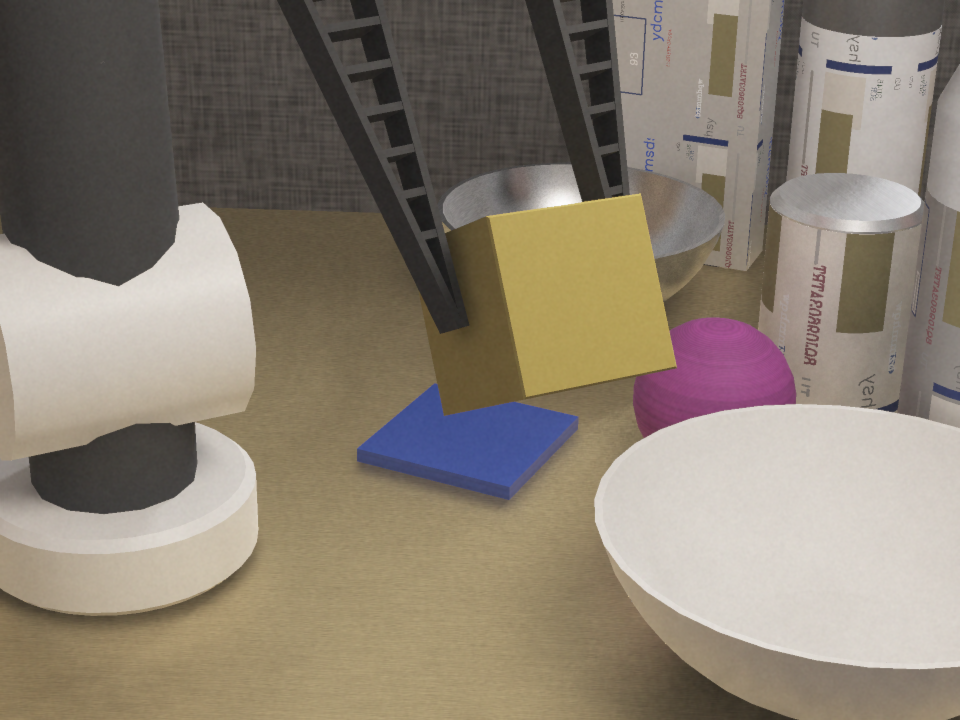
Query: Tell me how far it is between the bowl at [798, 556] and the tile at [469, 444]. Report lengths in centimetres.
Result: 17.0
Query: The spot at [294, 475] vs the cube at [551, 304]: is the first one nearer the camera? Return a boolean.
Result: False
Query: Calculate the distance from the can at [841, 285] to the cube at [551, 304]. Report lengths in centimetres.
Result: 49.1
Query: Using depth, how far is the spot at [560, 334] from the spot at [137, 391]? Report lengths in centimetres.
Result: 36.0
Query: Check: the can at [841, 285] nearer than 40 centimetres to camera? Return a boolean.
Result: False
